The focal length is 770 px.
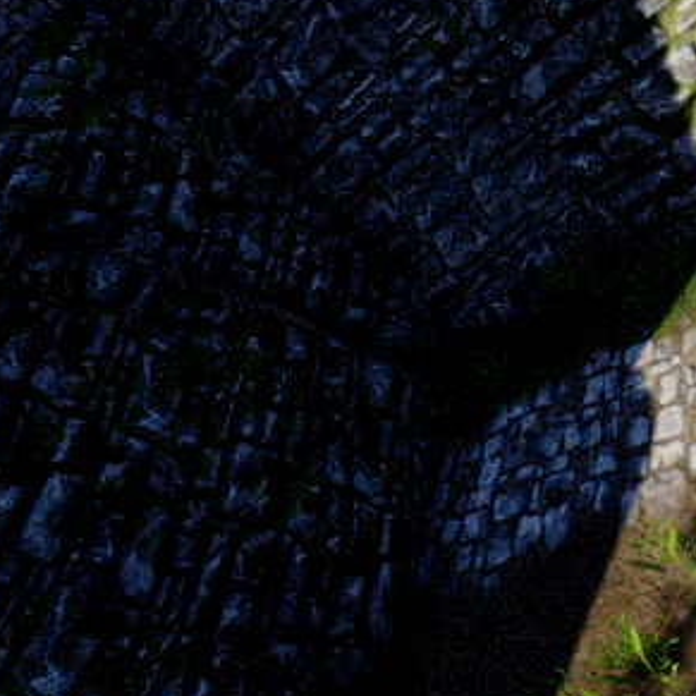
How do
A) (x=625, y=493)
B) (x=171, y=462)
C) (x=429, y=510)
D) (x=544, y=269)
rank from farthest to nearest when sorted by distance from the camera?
(x=544, y=269), (x=429, y=510), (x=171, y=462), (x=625, y=493)

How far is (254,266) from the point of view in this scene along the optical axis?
27.9ft

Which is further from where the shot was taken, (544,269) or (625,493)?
(544,269)

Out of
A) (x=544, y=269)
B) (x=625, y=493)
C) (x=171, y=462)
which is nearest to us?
(x=625, y=493)

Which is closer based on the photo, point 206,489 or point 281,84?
point 206,489

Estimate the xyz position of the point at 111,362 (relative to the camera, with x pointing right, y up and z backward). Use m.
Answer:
(-2.05, -0.04, -7.40)

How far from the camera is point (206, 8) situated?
8.76 m

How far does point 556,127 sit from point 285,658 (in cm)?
580

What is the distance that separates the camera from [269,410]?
7966 mm

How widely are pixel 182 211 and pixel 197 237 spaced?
31 cm

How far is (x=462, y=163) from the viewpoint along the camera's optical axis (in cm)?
874

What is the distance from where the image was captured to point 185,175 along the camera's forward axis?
8.52m

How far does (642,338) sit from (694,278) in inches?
33.8

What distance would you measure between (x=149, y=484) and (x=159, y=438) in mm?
390

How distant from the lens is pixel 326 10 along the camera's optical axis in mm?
8417

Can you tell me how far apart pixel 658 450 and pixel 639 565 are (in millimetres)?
1135

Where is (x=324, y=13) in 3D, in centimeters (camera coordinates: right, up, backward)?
(-29, 389, -845)

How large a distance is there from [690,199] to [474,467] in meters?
3.74

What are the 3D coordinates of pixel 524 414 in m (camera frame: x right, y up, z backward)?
(1.94, -0.68, -8.39)

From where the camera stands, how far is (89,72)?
27.4ft

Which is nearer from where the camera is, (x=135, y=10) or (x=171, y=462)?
(x=171, y=462)

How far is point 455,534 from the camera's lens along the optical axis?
26.4 feet

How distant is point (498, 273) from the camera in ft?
30.9
